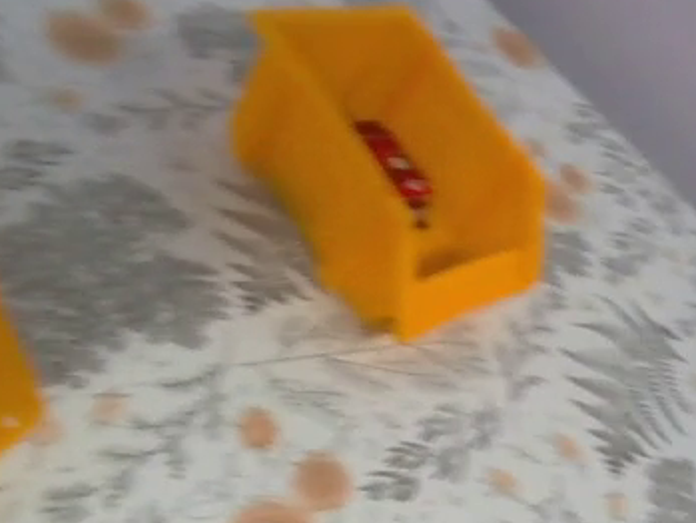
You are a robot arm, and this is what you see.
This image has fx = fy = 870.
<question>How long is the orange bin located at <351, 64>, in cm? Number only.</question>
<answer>18.6</answer>
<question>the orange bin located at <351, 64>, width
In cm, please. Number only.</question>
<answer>13.0</answer>
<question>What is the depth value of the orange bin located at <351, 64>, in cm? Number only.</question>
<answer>50.6</answer>
